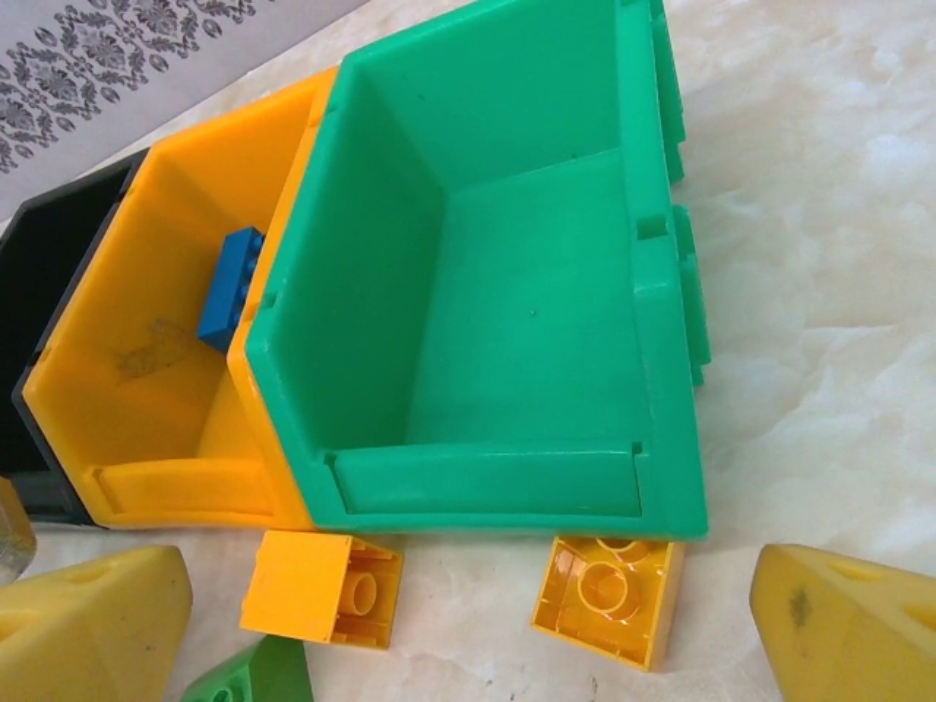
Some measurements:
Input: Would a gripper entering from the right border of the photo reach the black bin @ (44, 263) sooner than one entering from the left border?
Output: no
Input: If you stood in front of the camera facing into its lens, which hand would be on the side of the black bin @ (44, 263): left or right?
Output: right
